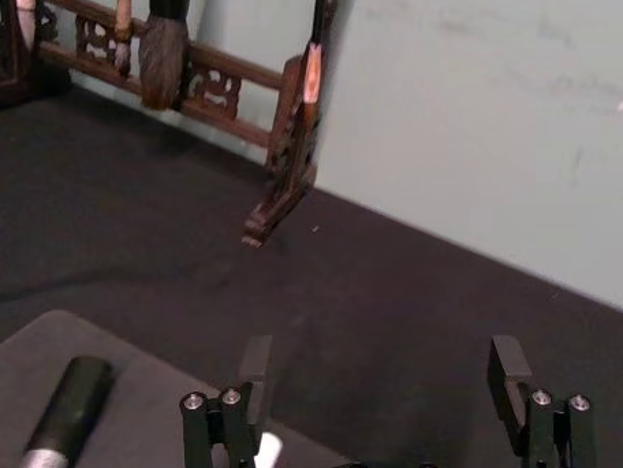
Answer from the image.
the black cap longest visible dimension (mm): 42
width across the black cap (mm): 21
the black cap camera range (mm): 228
